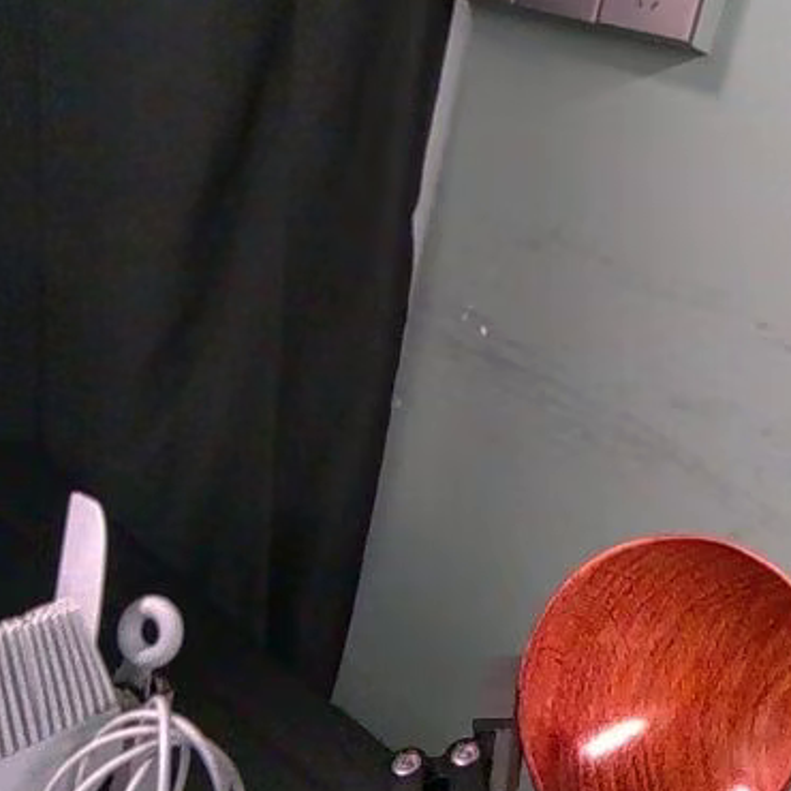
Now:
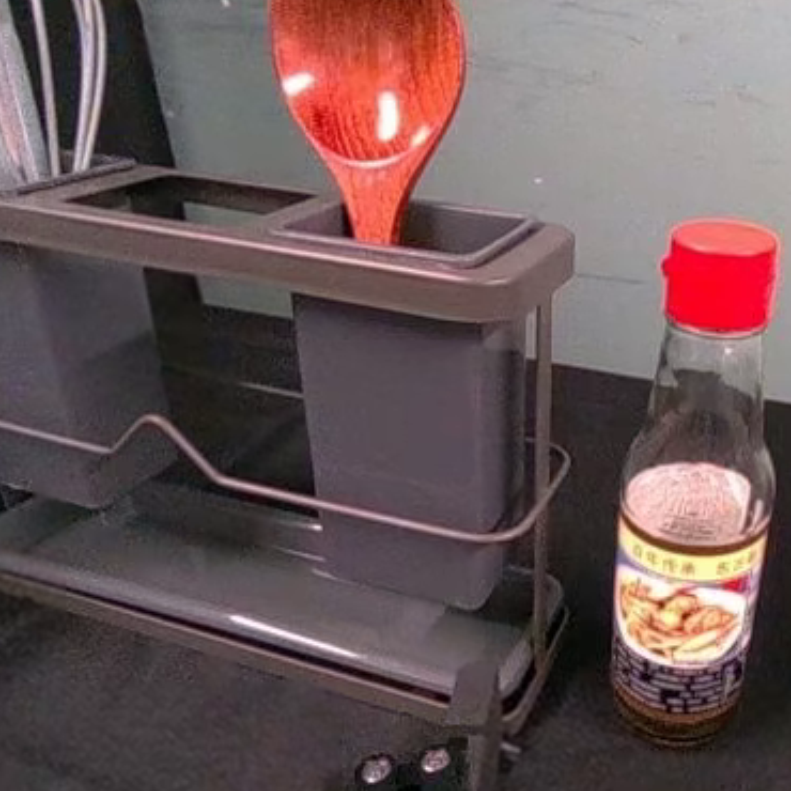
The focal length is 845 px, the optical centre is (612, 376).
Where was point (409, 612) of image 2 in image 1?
out of view
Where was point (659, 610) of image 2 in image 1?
out of view
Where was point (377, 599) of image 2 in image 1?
out of view
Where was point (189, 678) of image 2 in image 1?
out of view
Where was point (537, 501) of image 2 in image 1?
out of view
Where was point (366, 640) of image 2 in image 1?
out of view
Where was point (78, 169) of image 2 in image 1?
out of view
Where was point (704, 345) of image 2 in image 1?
out of view
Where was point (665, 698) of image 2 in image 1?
out of view
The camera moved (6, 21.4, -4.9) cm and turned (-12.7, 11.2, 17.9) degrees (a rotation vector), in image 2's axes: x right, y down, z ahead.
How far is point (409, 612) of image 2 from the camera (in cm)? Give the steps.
In image 1: out of view, so can't triangulate
Depth by eye ~ 31.1 cm
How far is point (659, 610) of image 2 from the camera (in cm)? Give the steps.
In image 1: out of view, so can't triangulate
Depth by eye ~ 25.6 cm
